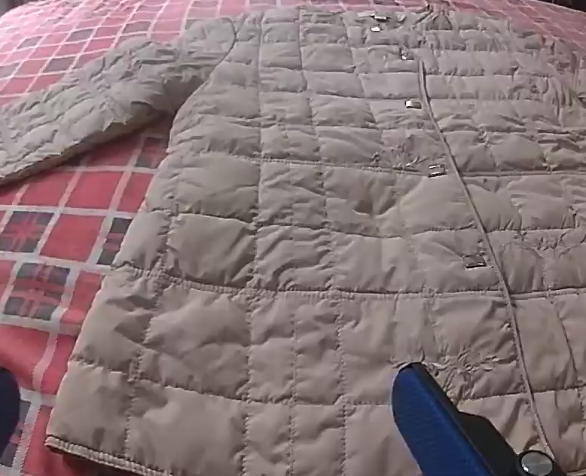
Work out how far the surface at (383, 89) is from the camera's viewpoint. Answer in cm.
approx. 43.1 cm
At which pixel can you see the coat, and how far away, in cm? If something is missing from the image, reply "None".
(357, 212), 31.2 cm
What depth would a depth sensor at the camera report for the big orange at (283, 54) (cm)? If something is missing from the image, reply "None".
None
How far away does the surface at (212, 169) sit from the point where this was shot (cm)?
approx. 32.3 cm
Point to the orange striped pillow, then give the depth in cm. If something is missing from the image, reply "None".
None
